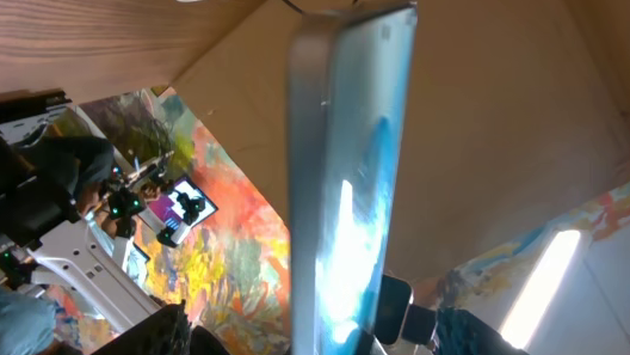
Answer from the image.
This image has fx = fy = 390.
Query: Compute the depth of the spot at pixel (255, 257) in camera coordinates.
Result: The depth of the spot at pixel (255, 257) is 2.81 meters.
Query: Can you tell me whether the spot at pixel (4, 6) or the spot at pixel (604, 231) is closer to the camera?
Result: When the spot at pixel (4, 6) and the spot at pixel (604, 231) are compared by distance to the camera, the closer is the spot at pixel (4, 6).
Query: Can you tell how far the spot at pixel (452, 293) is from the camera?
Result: The z-distance from the camera to the spot at pixel (452, 293) is 2.84 meters.
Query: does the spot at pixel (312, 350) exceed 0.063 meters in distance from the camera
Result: Yep.
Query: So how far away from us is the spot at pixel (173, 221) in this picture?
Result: The estimated depth of the spot at pixel (173, 221) from the camera is 2.45 meters.
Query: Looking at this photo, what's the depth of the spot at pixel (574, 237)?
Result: The spot at pixel (574, 237) has a depth from the camera of 2.30 meters.
